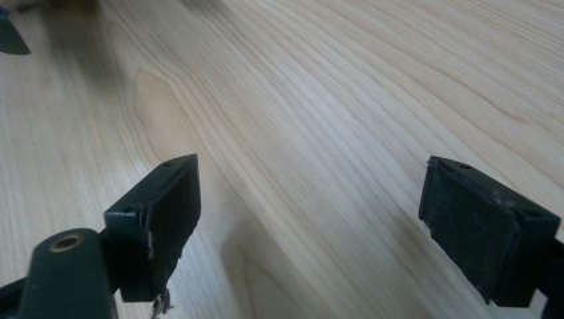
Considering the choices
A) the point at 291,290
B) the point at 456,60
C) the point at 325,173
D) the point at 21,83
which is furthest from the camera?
the point at 21,83

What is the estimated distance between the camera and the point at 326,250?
108 mm

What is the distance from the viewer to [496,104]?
5.19 inches

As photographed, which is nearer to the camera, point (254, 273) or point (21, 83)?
point (254, 273)

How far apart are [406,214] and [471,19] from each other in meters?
0.126

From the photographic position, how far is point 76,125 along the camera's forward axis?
0.151 meters

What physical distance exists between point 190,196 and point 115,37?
15.6 cm

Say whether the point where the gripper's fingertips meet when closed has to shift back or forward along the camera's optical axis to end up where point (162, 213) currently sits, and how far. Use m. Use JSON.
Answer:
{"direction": "back", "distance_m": 0.043}

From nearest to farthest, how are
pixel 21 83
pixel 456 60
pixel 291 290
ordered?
pixel 291 290 → pixel 456 60 → pixel 21 83

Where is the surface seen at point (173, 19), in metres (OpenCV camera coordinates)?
(-0.071, -0.092, 0.190)

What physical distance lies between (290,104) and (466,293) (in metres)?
0.104

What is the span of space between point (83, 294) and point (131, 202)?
0.070ft

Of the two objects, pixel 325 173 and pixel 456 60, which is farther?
pixel 456 60

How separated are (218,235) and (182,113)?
0.069m

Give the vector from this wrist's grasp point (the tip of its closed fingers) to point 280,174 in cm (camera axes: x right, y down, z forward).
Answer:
(-0.9, 0.0, 1.3)

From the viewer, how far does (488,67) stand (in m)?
0.143

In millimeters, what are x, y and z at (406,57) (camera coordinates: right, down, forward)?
(66, -54, 152)

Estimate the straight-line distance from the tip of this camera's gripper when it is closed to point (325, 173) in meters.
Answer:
0.015

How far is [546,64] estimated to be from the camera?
0.140 metres

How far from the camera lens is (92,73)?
0.560ft

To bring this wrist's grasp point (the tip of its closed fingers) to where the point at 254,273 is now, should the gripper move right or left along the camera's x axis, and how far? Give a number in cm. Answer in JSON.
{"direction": "left", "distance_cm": 1.9}

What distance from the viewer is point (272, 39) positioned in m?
0.170

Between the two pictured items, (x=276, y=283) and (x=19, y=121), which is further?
(x=19, y=121)

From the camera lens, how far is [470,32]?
0.513 feet

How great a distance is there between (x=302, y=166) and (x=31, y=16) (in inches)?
9.06

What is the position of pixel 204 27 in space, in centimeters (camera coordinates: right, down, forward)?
(-4.9, -8.4, 18.2)

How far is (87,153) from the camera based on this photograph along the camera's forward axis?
0.464 feet
